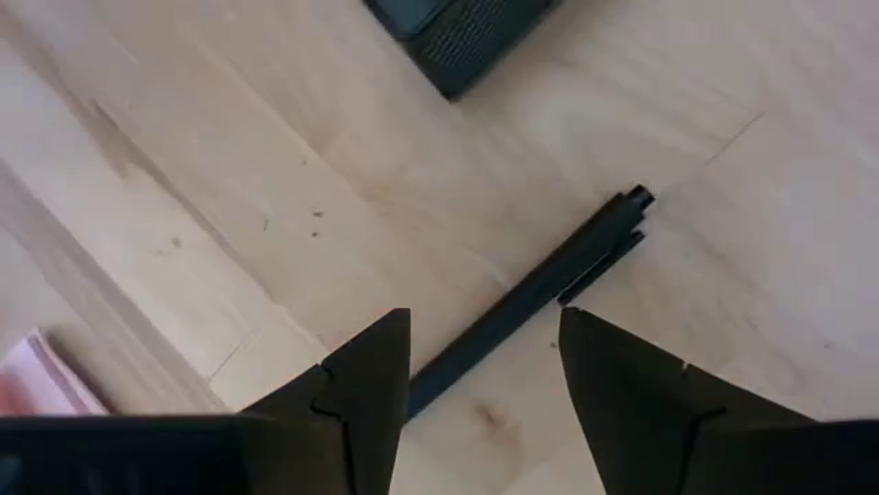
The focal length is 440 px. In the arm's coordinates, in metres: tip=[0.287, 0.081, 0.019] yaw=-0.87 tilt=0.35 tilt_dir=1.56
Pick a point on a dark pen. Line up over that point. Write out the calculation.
Dark pen: at (529, 303)
Spot straight below the gripper: (500, 298)
Gap right in the image ~ 0.009 m
Gap up in the image ~ -0.001 m
Image right, in the arm's axes = (cos(yaw), sin(yaw)) = (cos(-0.87), sin(-0.87)) = (0.645, -0.764)
Image up, in the arm's axes = (-sin(yaw), cos(yaw)) = (0.764, 0.645)
Move = gap right * image right + gap up * image up = 0.009 * (0.645, -0.764) + (-0.001) * (0.764, 0.645) = (0.005, -0.008) m
Goal = tip + move = (0.287, 0.081) + (0.005, -0.008) = (0.292, 0.073) m
Distance to move = sqrt(0.005**2 + (-0.008)**2) = 0.009 m
Lined up already (within 0.02 m)? 0.009 < 0.02, so yes
